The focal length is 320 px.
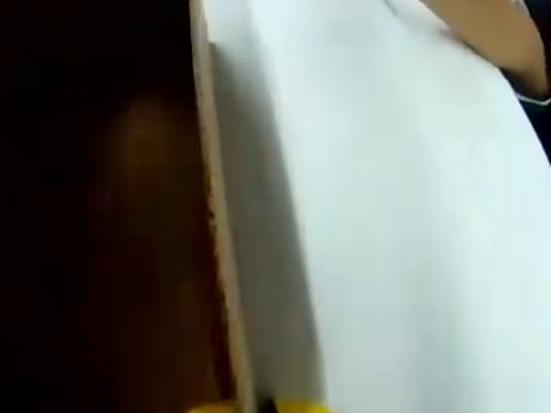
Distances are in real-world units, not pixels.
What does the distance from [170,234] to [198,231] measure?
0.013 m

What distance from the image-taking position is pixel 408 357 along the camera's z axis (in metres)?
0.123

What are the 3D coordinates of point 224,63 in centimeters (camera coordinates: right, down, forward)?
(-3.1, -9.3, 18.6)

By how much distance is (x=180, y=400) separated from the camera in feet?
0.354

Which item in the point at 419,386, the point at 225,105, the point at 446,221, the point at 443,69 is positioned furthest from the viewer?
the point at 443,69

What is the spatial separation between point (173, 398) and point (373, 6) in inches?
12.30

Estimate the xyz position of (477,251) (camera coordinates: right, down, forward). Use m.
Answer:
(0.110, 0.019, 0.144)

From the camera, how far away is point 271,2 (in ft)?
0.720

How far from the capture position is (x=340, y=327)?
0.419 ft

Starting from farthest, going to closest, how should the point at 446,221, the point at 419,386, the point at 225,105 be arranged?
the point at 225,105
the point at 446,221
the point at 419,386

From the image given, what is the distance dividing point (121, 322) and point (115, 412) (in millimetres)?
42

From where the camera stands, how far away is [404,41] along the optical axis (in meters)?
0.209

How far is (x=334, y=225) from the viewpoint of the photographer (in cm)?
14.6

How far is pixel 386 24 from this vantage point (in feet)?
0.709

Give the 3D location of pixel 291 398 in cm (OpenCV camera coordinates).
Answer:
(0.8, 8.0, 11.4)

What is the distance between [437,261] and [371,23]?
0.190 metres

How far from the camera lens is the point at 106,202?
14.1 centimetres

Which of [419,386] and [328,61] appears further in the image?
[328,61]

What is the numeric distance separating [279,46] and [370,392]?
208 millimetres

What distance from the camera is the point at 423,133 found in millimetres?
171

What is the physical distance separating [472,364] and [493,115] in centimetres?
17.3

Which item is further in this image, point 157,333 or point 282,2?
point 282,2

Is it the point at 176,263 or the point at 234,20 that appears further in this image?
the point at 234,20
